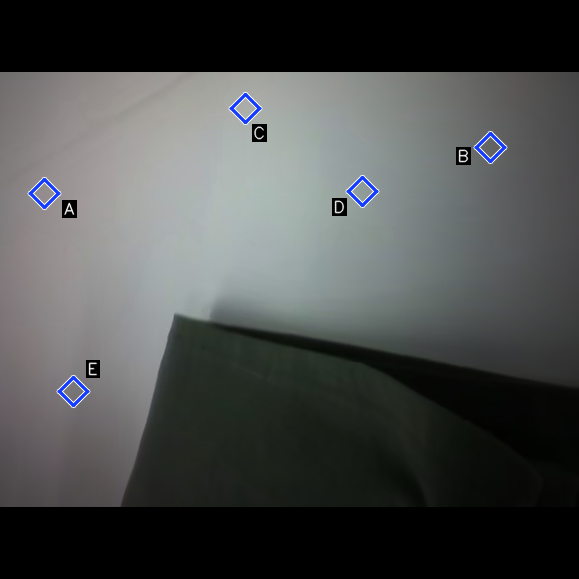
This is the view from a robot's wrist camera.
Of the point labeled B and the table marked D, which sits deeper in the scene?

The table marked D.

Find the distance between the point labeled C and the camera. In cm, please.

36.4 cm.

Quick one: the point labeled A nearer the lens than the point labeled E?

No.

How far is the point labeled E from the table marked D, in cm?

28.6 cm.

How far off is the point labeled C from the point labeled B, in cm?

17.5 cm.

